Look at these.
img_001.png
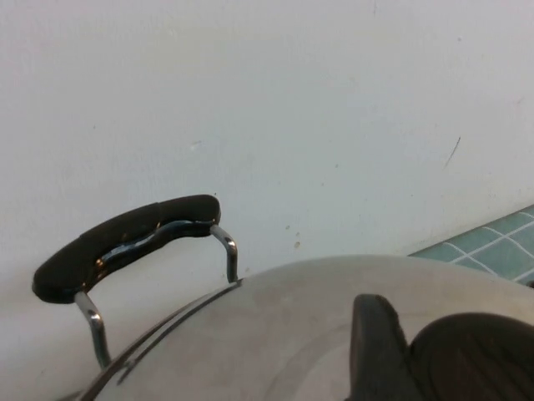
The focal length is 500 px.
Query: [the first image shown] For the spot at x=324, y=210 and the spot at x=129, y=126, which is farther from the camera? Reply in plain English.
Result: The farther one is the spot at x=324, y=210.
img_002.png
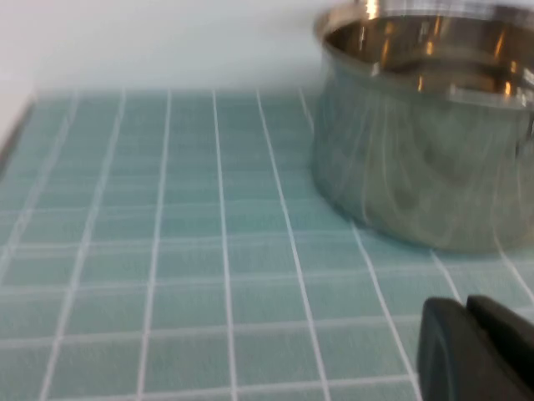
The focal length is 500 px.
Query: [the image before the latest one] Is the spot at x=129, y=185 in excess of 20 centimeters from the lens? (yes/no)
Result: yes
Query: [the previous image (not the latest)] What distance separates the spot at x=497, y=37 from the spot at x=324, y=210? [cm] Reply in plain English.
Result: About 17.3 centimeters, straight-line.
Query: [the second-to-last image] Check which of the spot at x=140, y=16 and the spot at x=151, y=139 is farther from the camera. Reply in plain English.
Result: The spot at x=151, y=139, by depth.
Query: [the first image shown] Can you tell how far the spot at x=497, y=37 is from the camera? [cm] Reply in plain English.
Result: Maybe 36.2 centimeters.
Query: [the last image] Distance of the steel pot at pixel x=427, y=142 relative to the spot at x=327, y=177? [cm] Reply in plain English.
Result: Around 9.5 centimeters, point to point.
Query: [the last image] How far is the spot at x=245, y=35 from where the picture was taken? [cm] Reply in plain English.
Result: Roughly 53.9 centimeters from the viewpoint.
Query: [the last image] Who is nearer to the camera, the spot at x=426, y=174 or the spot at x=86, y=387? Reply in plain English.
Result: The spot at x=86, y=387, it seems.
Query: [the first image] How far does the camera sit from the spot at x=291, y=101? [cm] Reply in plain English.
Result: It's 30.0 centimeters away.
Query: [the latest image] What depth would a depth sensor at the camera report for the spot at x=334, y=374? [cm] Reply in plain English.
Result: Looks like 27.3 centimeters.
